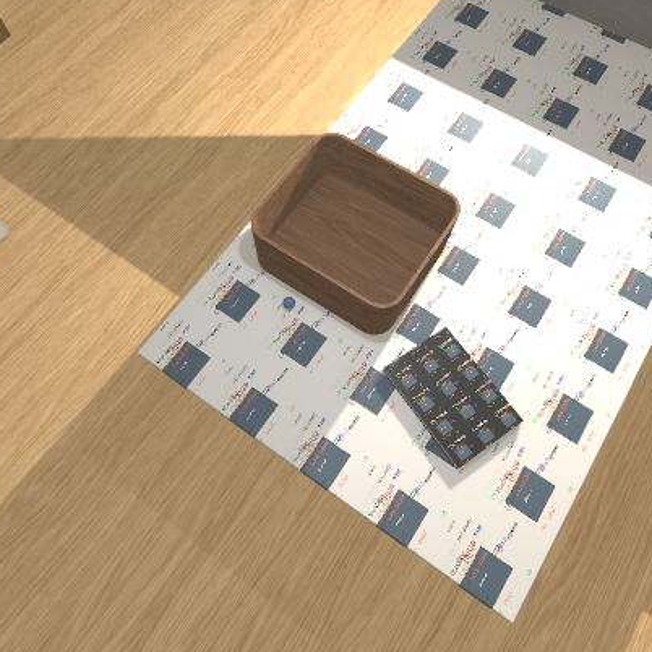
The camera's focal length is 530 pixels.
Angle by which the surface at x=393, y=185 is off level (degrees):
90
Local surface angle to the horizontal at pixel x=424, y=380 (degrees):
0
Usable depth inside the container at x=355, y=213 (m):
0.13
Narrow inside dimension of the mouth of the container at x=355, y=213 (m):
0.29
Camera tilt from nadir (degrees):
22
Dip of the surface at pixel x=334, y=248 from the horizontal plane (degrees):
0
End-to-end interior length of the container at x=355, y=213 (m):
0.33
